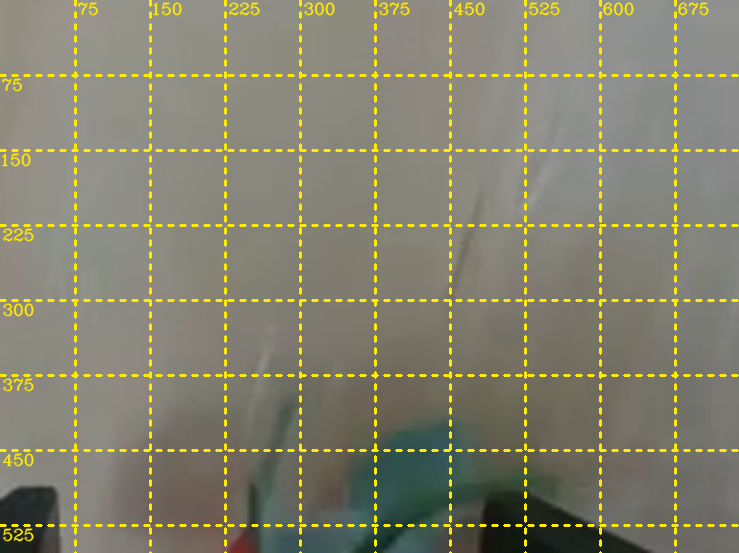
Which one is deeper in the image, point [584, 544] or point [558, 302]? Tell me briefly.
That's point [558, 302].
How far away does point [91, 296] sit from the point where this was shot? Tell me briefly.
I'd say 11.1 cm.
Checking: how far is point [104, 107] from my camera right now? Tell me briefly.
Somewhere near 10.7 cm.
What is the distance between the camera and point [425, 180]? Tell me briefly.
Maybe 11.3 cm.
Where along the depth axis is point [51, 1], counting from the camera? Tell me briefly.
Estimated at 10.5 cm.
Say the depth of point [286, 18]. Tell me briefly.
10.8 cm from the camera.
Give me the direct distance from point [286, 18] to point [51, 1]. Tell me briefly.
It comes to 2.3 cm.
